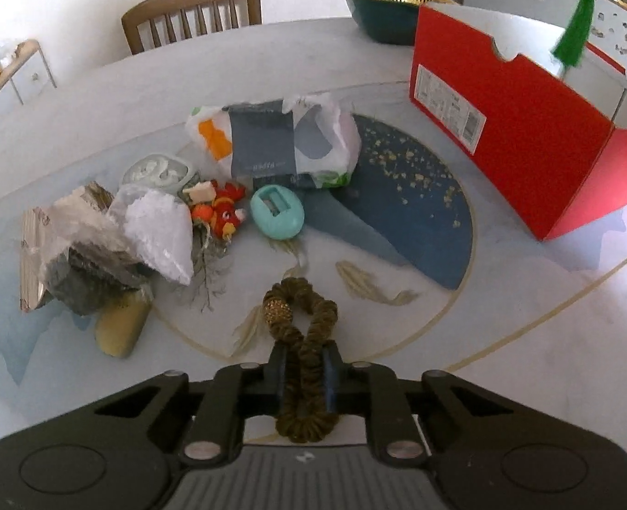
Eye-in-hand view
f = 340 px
- the surface at (402, 83) vs the surface at (448, 81) closest: The surface at (448, 81).
- viewer distance to the surface at (81, 253): 15 cm.
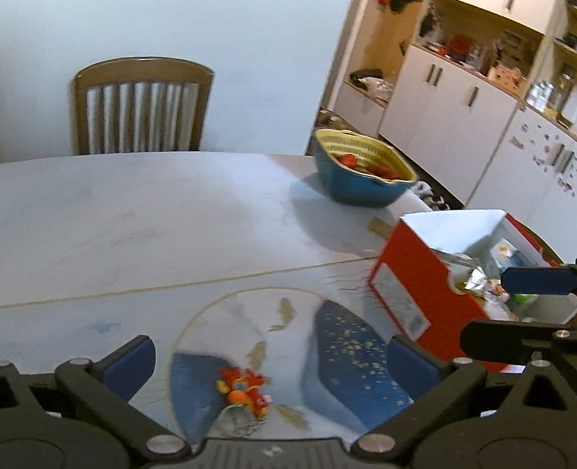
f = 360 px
- the surface at (297, 159) vs the surface at (507, 105) closest: The surface at (297, 159).
- viewer distance to the surface at (413, 3): 251 cm.
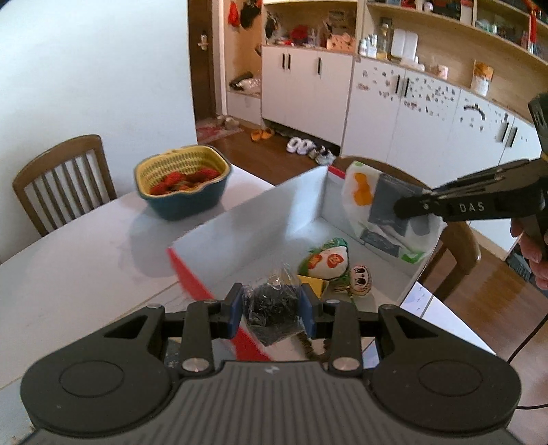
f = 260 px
- the surface at (200, 52) vs the surface at (114, 302) closest: The surface at (114, 302).
- viewer distance to the surface at (469, 287): 121 cm.
